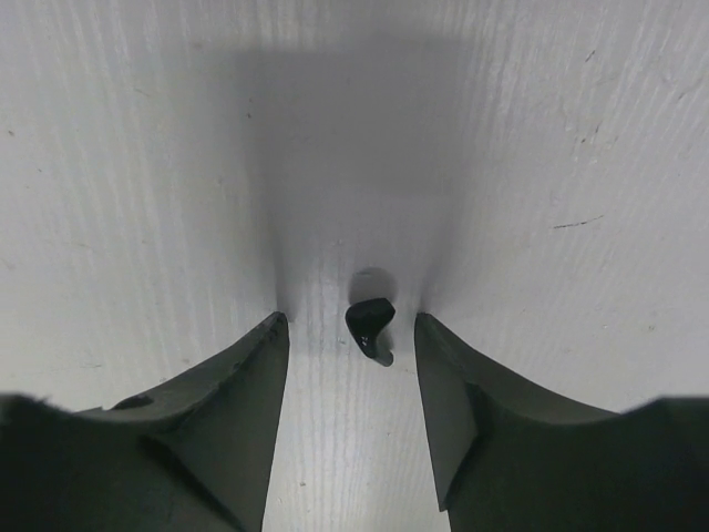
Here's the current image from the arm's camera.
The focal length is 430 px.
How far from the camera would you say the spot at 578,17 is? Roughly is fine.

The spot at 578,17 sits about 10 cm away.

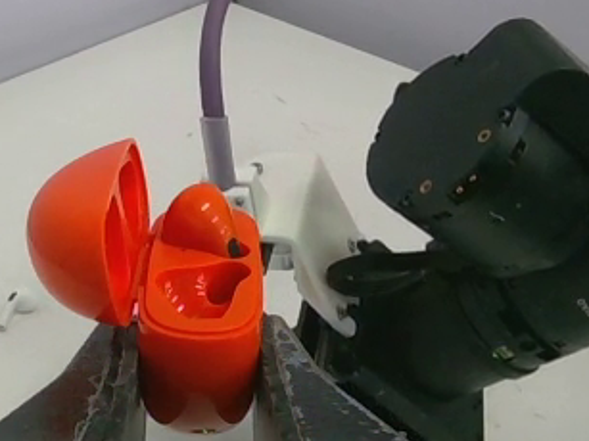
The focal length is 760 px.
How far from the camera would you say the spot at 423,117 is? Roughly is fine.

The spot at 423,117 sits about 25 cm away.

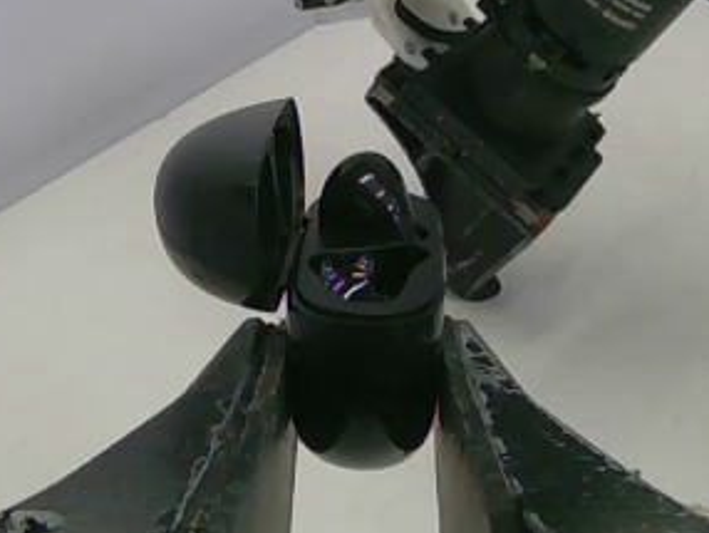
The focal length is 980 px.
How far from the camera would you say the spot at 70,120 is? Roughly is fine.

The spot at 70,120 sits about 68 cm away.

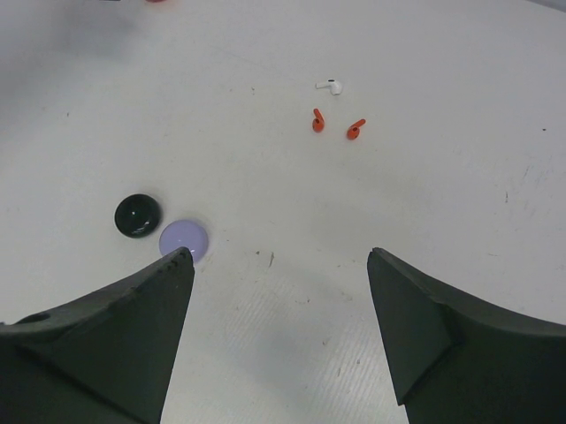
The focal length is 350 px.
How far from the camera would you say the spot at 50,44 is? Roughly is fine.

The spot at 50,44 sits about 47 cm away.

